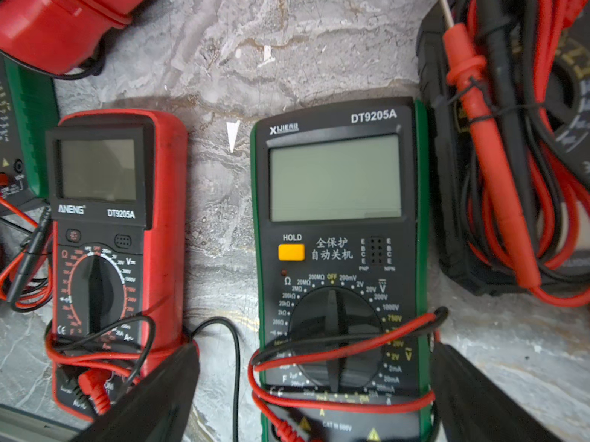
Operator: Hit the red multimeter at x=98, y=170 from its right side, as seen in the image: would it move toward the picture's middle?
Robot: No
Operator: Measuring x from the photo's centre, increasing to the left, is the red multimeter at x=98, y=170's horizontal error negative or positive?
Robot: Positive
